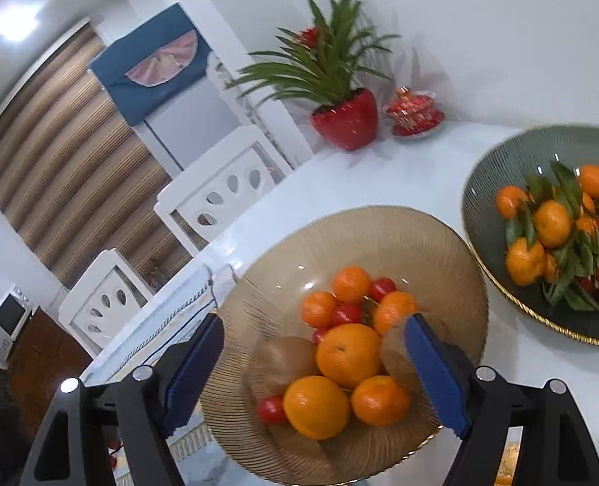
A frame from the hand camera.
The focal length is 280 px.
Please tell me whether the spot at (490,348) or the spot at (186,465) is farther from the camera. Reply in plain English.
=> The spot at (186,465) lies farther out.
The spot at (194,204) farther than the spot at (338,372) by? Reply in plain English.
=> The spot at (194,204) sits 20.7 in further back.
Tell me the distance from the viewpoint to the spot at (145,170). Reply in plain English.
=> Maybe 63.1 in.
need distance the spot at (194,204) to the spot at (307,56)
Reply in plain English.
=> The distance is about 18.9 in.
Which lies at the greater depth: the spot at (315,473) or the spot at (307,56)? Reply in plain English.
=> The spot at (307,56).
How far is the spot at (338,372) to the spot at (315,473)? Reply in plain English.
=> ~3.3 in
How far is it from the spot at (490,348) over to the spot at (186,465)? Reply in plain English.
=> I get 13.6 in.
